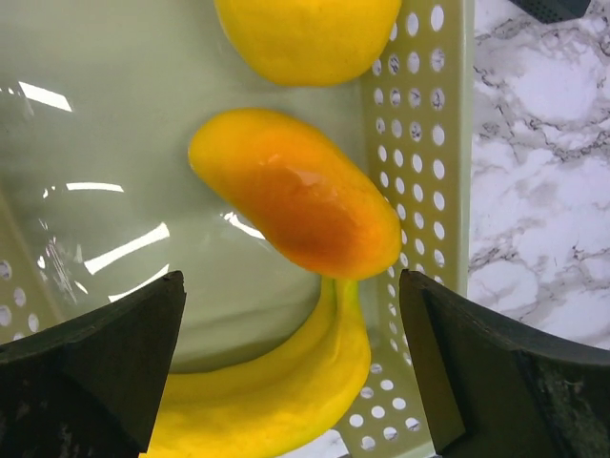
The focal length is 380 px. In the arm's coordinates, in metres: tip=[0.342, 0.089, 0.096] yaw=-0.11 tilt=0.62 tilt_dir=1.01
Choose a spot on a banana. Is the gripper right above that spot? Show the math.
Banana: at (263, 422)
Going straight down, the gripper lands at: (273, 248)
Offset right in the picture ≈ -0.013 m
Offset up in the picture ≈ -0.084 m
Picture right, in the arm's axes = (cos(yaw), sin(yaw)) = (cos(-0.11), sin(-0.11)) = (0.994, -0.110)
Picture up, in the arm's axes = (-sin(yaw), cos(yaw)) = (0.110, 0.994)
Move = offset right × picture right + offset up × picture up = -0.013 × (0.994, -0.110) + (-0.084) × (0.110, 0.994) = (-0.022, -0.082) m
New position = tip + move = (0.342, 0.089) + (-0.022, -0.082) = (0.320, 0.007) m
Distance to move = √((-0.022)² + (-0.082)²) = 0.085 m
Lined up (within 0.02 m)? 0.085 ≥ 0.02, so no
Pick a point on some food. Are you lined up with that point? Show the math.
Food: at (295, 42)
Going straight down, the gripper lands at: (273, 248)
Offset right in the picture ≈ 0.006 m
Offset up in the picture ≈ 0.087 m
Picture right, in the arm's axes = (cos(yaw), sin(yaw)) = (cos(-0.11), sin(-0.11)) = (0.994, -0.110)
Picture up, in the arm's axes = (-sin(yaw), cos(yaw)) = (0.110, 0.994)
Move = offset right × picture right + offset up × picture up = 0.006 × (0.994, -0.110) + 0.087 × (0.110, 0.994) = (0.016, 0.086) m
New position = tip + move = (0.342, 0.089) + (0.016, 0.086) = (0.358, 0.175) m
Distance to move = √(0.016² + 0.086²) = 0.087 m
Lined up (within 0.02 m)? 0.087 ≥ 0.02, so no
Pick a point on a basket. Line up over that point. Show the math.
Basket: at (111, 83)
Going straight down, the gripper lands at: (273, 248)
Offset right in the picture ≈ -0.066 m
Offset up in the picture ≈ 0.078 m
Picture right, in the arm's axes = (cos(yaw), sin(yaw)) = (cos(-0.11), sin(-0.11)) = (0.994, -0.110)
Picture up, in the arm's axes = (-sin(yaw), cos(yaw)) = (0.110, 0.994)
Move = offset right × picture right + offset up × picture up = -0.066 × (0.994, -0.110) + 0.078 × (0.110, 0.994) = (-0.057, 0.085) m
New position = tip + move = (0.342, 0.089) + (-0.057, 0.085) = (0.285, 0.174) m
Distance to move = √((-0.057)² + 0.085²) = 0.102 m
Lined up to begin with (within 0.02 m)? 0.102 ≥ 0.02, so no
